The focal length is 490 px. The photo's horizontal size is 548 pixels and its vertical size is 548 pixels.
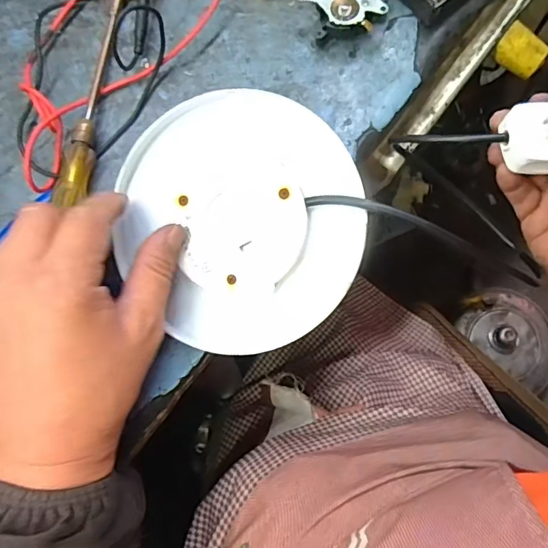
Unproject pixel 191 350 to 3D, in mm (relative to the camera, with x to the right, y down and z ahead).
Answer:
(-51, 48, 324)

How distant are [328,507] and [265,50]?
320 mm

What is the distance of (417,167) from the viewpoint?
3.740ft

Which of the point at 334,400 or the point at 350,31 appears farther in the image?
the point at 334,400

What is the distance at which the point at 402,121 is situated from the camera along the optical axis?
37.5 centimetres

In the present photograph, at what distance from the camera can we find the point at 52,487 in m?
0.25

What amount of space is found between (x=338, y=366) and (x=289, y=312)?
25.1cm

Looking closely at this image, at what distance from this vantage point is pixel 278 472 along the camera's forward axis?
362mm

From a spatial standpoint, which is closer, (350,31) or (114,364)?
(114,364)

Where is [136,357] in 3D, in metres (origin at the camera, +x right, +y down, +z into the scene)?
(-0.072, 0.044, 0.274)

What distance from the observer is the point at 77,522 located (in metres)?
0.25

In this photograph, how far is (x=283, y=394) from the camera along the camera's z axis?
454mm

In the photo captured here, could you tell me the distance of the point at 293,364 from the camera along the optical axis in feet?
1.90

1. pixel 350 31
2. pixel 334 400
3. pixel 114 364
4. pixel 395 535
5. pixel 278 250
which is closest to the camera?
pixel 395 535

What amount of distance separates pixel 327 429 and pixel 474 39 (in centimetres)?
34.1

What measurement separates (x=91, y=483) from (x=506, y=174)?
0.30 metres

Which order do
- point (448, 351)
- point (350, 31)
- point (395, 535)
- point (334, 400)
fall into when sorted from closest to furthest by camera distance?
point (395, 535)
point (350, 31)
point (334, 400)
point (448, 351)

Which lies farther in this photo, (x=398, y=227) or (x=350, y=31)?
(x=398, y=227)

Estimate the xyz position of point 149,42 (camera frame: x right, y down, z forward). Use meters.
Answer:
(-0.089, -0.169, 0.367)

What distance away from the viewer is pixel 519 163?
29.4cm

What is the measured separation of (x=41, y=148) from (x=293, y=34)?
0.20 metres

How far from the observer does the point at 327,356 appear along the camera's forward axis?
1.868 feet

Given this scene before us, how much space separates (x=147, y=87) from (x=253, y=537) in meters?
0.32
